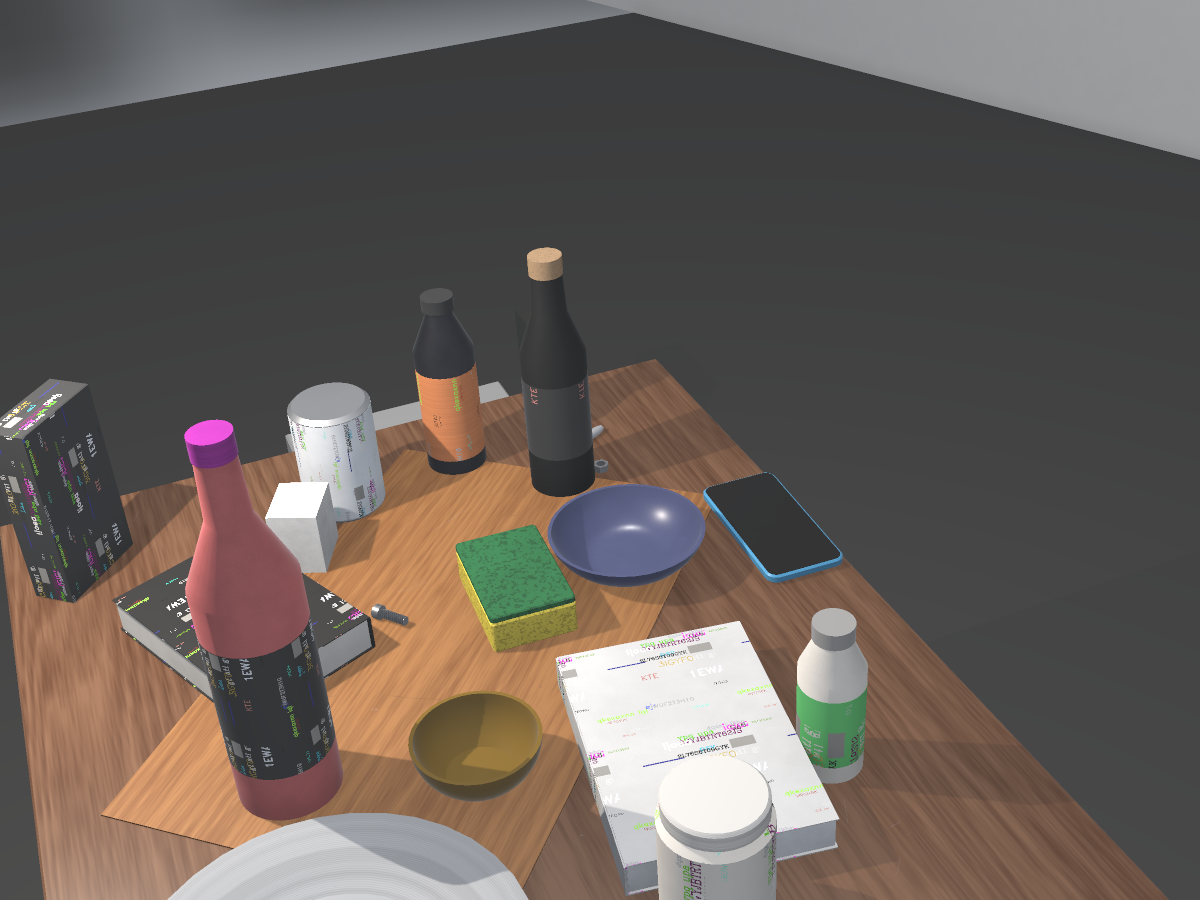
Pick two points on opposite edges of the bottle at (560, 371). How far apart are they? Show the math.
True size ~ 5.8 cm
Edge pixels: (521, 374), (587, 369)
Apparent size = sqrt((587 - 521)**2 + (374 - 369)**2) = 66 px
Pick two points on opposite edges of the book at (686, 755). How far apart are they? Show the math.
True size ~ 15.2 cm
Edge pixels: (591, 786), (790, 722)
Apparent size = sqrt((790 - 591)**2 + (786 - 722)**2) = 209 px
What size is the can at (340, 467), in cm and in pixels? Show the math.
True size ~ 12.6 cm
Edge pixels: (324, 384), (351, 521)
Apparent size = sqrt((351 - 324)**2 + (521 - 384)**2) = 140 px
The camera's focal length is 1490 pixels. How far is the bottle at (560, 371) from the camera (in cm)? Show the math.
Distance from the camera = focal length * true size / apparent size = 1490 * 5.8 / 66 = 130.9 cm
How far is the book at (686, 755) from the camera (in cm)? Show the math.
Distance from the camera = focal length * true size / apparent size = 1490 * 15.2 / 209 = 108.4 cm
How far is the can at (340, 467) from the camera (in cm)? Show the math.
Distance from the camera = focal length * true size / apparent size = 1490 * 12.6 / 140 = 134.1 cm
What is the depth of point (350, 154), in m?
4.751
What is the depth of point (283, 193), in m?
4.510
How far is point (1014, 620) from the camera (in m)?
2.648
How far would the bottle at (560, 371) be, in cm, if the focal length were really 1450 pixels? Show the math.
Distance from the camera = focal length * true size / apparent size = 1450 * 5.8 / 66 = 127.4 cm
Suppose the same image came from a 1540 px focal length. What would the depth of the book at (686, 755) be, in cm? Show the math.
Distance from the camera = focal length * true size / apparent size = 1540 * 15.2 / 209 = 112.0 cm
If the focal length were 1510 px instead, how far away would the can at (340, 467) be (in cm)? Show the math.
Distance from the camera = focal length * true size / apparent size = 1510 * 12.6 / 140 = 135.9 cm
